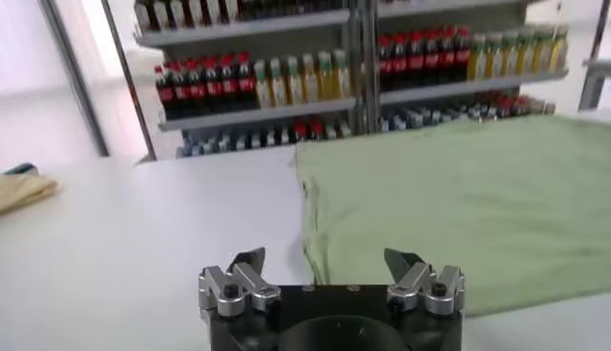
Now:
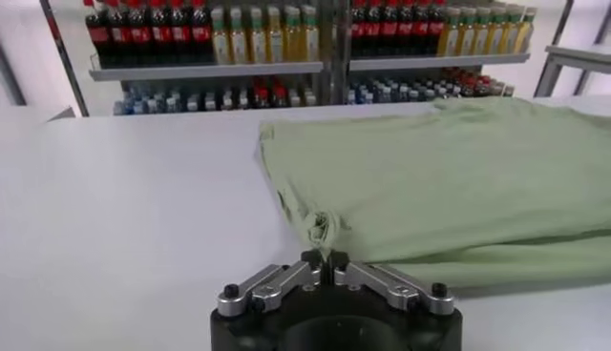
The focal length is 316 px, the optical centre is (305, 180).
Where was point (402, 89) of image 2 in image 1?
[434, 115]
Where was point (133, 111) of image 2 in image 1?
[191, 154]
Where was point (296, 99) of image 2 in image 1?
[333, 134]
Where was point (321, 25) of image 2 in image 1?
[351, 66]
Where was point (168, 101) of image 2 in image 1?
[220, 144]
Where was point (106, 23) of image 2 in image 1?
[171, 84]
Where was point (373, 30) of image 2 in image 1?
[401, 64]
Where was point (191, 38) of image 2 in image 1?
[238, 89]
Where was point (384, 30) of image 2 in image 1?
[411, 63]
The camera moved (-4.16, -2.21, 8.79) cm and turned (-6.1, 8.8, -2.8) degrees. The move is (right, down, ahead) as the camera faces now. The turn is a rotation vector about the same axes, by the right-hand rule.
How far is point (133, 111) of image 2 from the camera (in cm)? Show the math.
Same point in image 1: (191, 154)
Lens distortion: small
With the camera's turn undone = (191, 154) rotated by (6.1, -8.8, 2.8) degrees = (132, 109)
Parallax in y = 109 - 111 = -2 px, too small to triangulate
Estimated depth ≈ 131.4 cm
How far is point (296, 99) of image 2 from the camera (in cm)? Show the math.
Same point in image 1: (333, 134)
Lens distortion: small
With the camera's turn undone = (333, 134) rotated by (6.1, -8.8, 2.8) degrees = (288, 99)
Parallax in x = 288 - 296 = -8 px, too small to triangulate
Estimated depth ≈ 137.6 cm
